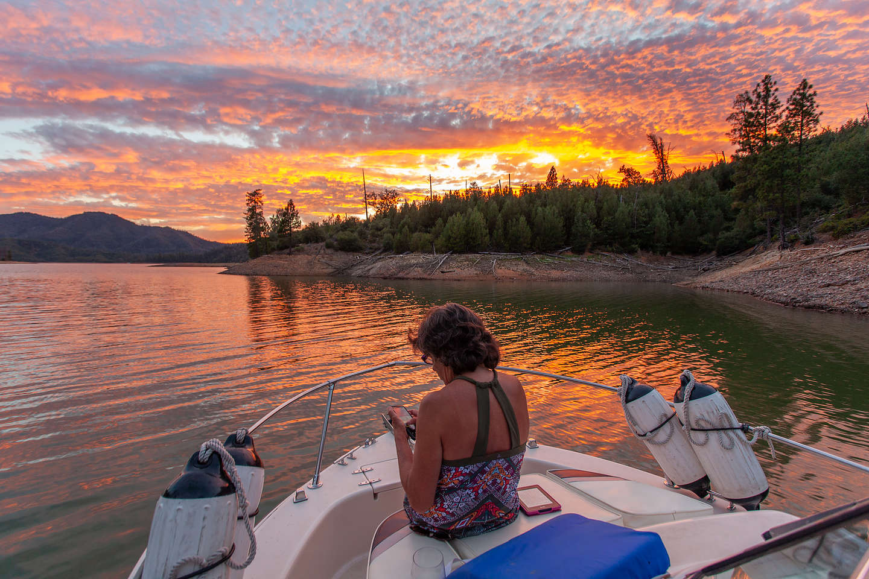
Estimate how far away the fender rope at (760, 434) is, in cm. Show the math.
Edge pixels: (744, 424), (775, 459)
Real span ≈ 29.7 cm
Span in pixels = sqrt((775 - 744)^2 + (459 - 424)^2) = 47 px
Focal length ≈ 400 px
Distance from the camera = focal length * real span / span in pixels = 400 * 29.7 / 47 = 252.8 cm
